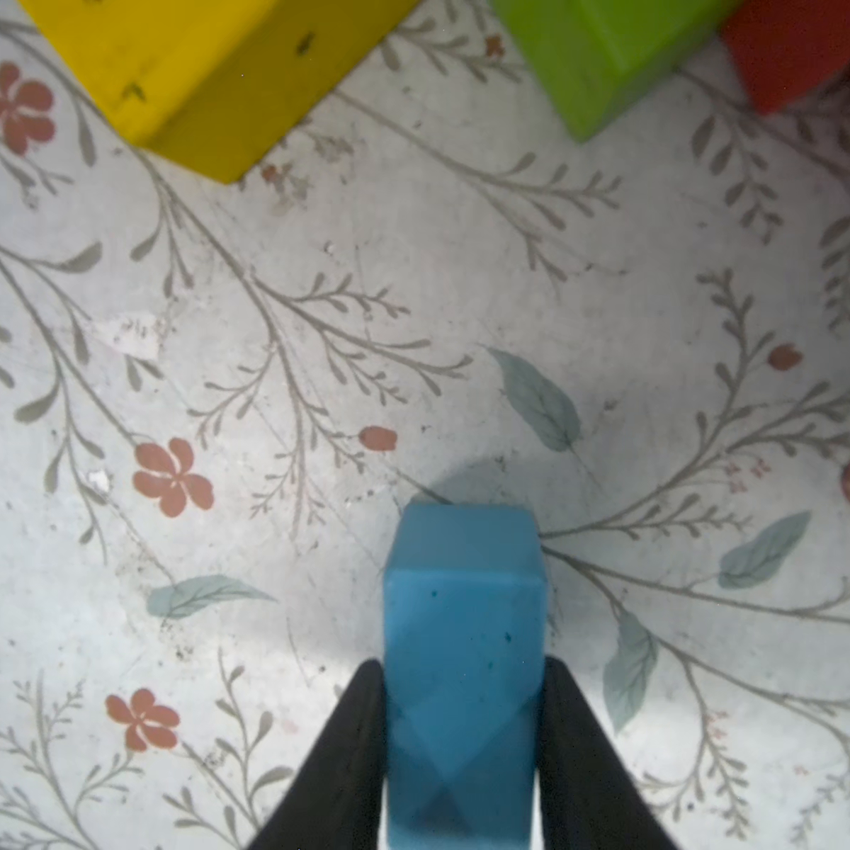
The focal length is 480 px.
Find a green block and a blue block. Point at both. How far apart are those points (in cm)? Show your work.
Green block: pixel (599, 48), depth ≈ 6.4 cm
Blue block: pixel (467, 568), depth ≈ 8.2 cm
Gap across the image ≈ 7.3 cm
Depth gap = 8.2 - 6.4 = 1.8 cm
Straight-line distance = √(gap across the image² + depth gap²) = √(7.3² + 1.8²) = 7.5 cm
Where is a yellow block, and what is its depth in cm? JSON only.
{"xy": [202, 75], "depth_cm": 6.7}
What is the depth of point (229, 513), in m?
0.109
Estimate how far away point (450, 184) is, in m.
0.094
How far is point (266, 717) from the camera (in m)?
0.121
